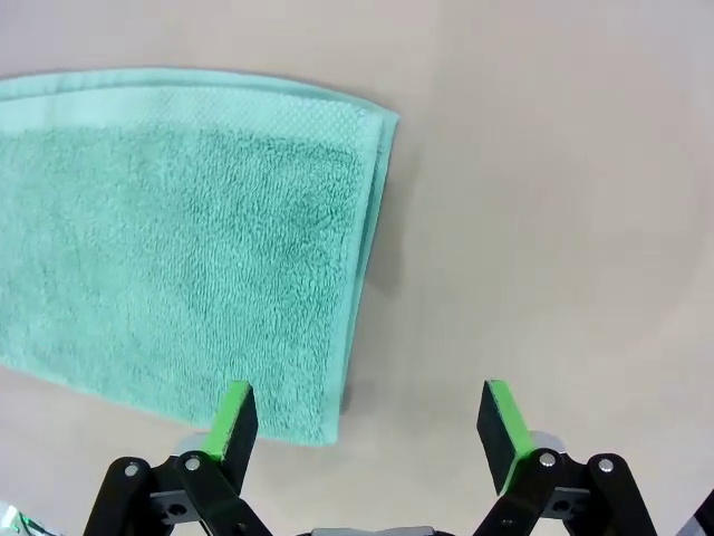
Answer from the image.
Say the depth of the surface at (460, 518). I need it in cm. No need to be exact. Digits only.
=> 25
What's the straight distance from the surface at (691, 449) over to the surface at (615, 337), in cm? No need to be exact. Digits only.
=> 19
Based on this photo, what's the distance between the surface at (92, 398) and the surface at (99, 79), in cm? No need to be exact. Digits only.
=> 19
